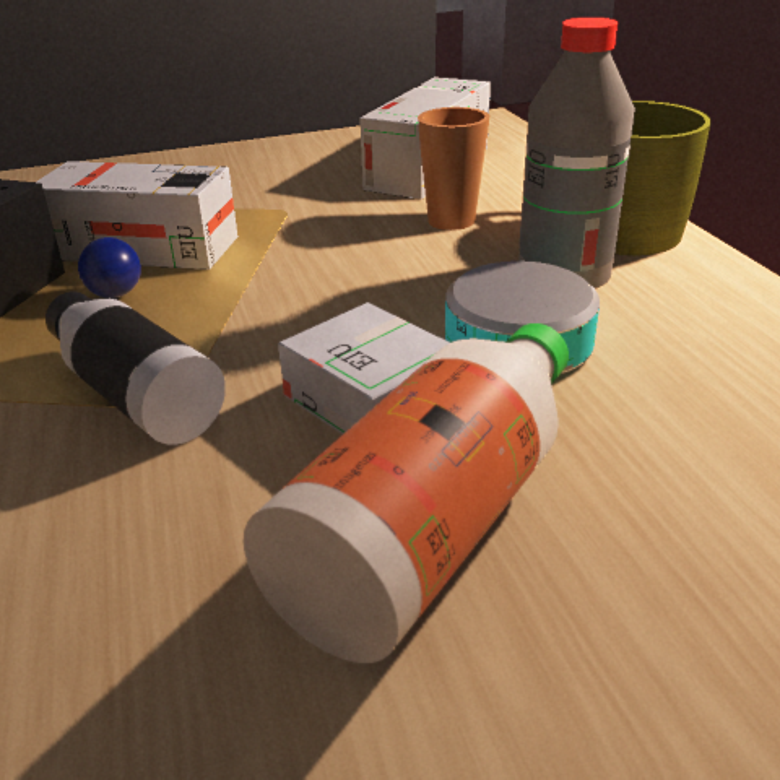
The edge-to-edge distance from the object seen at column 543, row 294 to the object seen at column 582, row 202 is 30 millimetres.
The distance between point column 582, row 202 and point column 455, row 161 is 122 millimetres.
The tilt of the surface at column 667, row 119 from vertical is 0°.
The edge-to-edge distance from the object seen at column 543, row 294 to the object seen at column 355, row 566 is 14 millimetres.
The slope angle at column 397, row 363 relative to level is 0°.
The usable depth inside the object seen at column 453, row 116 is 75 millimetres.
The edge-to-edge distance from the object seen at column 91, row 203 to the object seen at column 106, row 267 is 25 millimetres.
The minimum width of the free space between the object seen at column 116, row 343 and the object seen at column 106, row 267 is 43 millimetres.
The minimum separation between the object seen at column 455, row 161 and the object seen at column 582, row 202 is 60 millimetres.
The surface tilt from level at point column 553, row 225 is 90°.
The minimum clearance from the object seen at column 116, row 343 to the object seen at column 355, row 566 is 94 millimetres.
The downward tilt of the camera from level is 34°.
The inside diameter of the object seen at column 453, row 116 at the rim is 44 millimetres.
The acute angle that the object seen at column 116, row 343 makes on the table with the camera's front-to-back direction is 43°.
